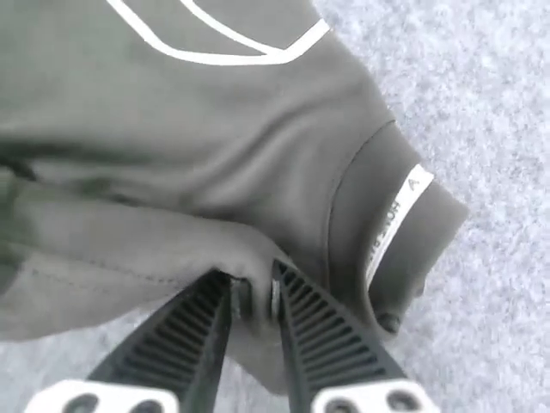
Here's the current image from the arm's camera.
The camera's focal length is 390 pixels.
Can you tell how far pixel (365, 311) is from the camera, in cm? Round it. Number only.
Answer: 16
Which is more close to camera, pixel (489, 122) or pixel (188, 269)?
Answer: pixel (188, 269)
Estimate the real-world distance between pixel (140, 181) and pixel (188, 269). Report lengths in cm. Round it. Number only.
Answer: 4
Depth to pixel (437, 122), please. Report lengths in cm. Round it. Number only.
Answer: 19
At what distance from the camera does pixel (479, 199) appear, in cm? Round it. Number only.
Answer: 20
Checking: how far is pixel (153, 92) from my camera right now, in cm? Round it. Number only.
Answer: 14
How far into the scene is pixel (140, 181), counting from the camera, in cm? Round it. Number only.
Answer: 14
